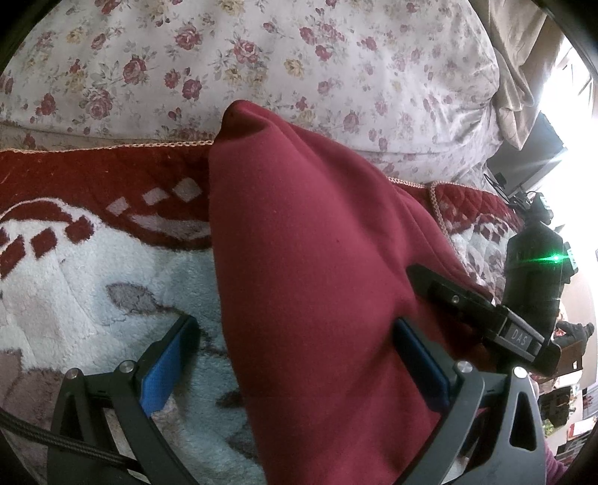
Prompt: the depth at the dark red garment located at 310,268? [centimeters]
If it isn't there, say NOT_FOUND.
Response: 9.8 cm

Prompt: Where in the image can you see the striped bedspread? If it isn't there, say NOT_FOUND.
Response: NOT_FOUND

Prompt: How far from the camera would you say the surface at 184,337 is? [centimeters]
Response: 9.2 cm

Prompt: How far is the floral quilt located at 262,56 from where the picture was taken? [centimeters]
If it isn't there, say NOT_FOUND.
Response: 17.2 cm

